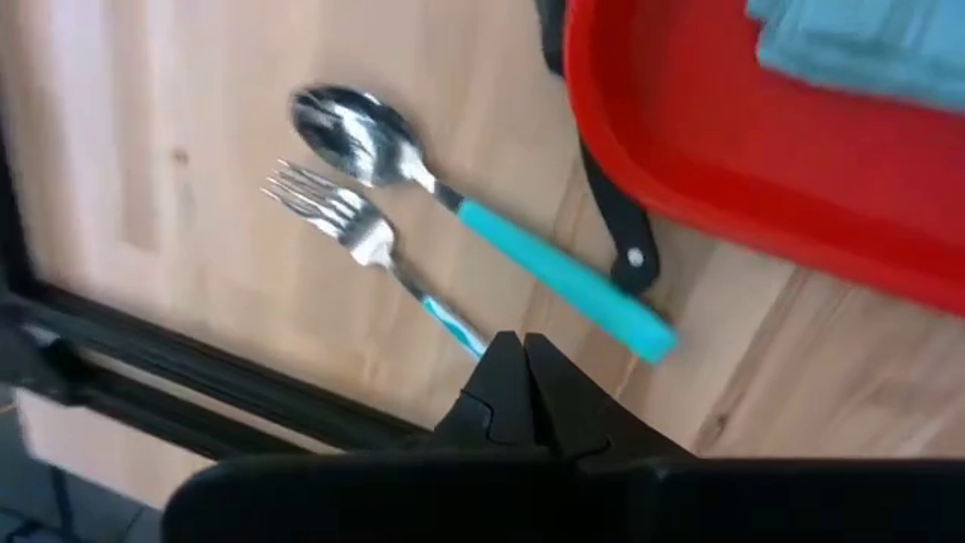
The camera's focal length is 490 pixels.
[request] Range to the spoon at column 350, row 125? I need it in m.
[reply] 0.205 m.
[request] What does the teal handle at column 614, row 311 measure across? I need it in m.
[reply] 0.017 m.
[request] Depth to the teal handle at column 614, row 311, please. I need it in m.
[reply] 0.214 m.
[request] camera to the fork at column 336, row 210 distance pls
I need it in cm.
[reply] 23.3 cm.
